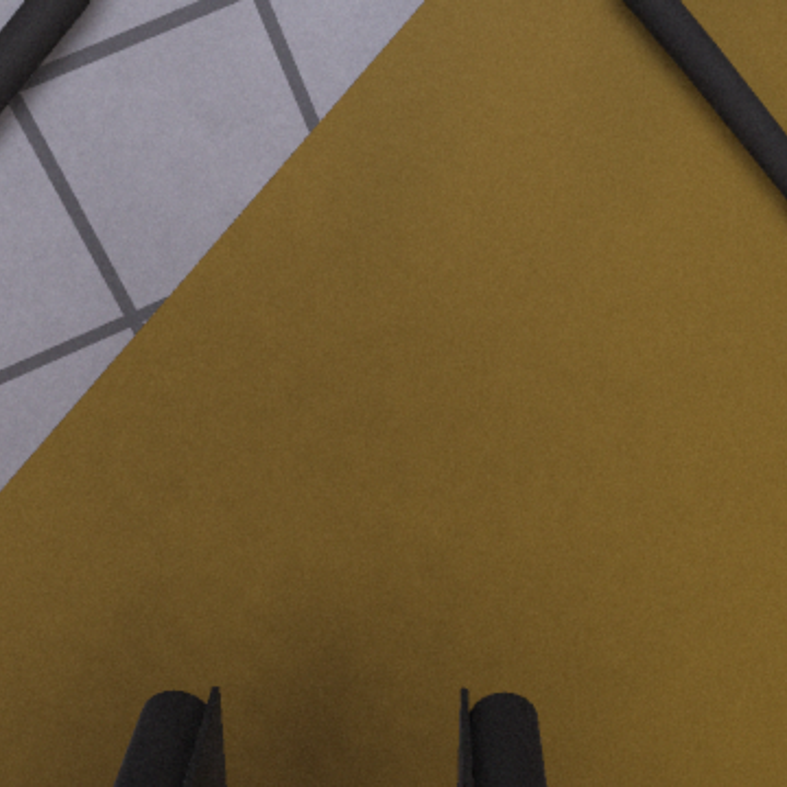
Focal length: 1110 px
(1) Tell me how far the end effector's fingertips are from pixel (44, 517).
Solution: 5.5 cm, roughly.
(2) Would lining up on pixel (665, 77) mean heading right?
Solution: Yes.
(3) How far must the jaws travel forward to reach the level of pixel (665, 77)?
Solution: 5.9 cm from the fingertips.
